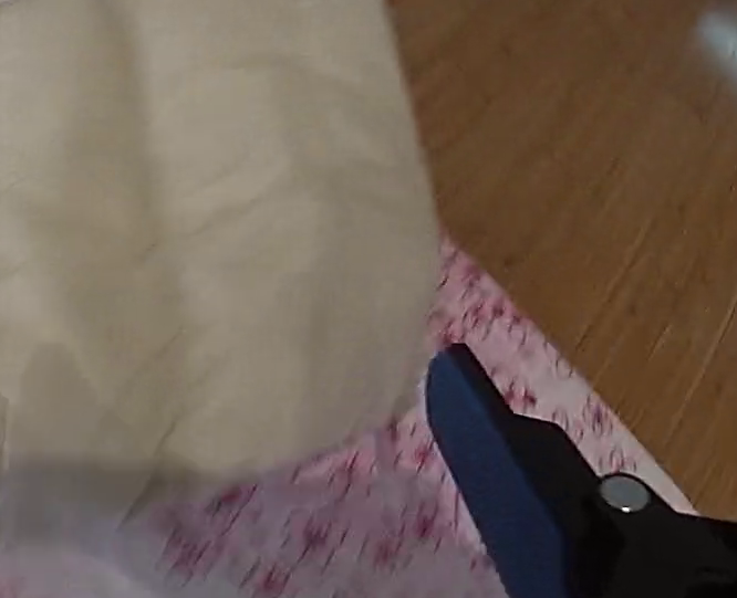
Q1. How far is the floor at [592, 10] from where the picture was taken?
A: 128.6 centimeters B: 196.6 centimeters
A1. A

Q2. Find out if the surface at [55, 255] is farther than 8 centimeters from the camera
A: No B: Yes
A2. B

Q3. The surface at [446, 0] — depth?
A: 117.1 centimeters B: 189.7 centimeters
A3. A

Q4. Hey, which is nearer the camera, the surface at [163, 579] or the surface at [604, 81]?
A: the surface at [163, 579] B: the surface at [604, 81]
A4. A

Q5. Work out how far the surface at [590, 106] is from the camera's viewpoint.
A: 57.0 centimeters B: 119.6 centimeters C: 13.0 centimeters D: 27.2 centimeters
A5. B

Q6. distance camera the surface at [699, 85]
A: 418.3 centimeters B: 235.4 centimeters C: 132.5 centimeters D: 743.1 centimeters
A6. C

